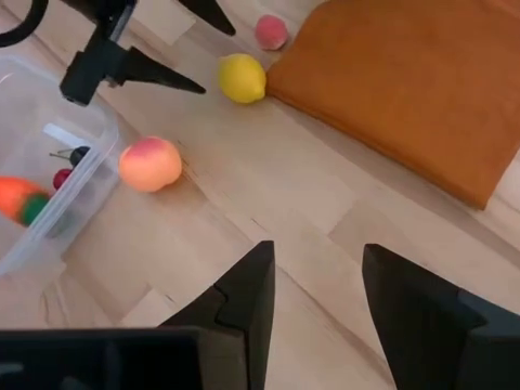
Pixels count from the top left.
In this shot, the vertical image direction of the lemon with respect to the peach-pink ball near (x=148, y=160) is up.
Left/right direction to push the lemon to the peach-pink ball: left.
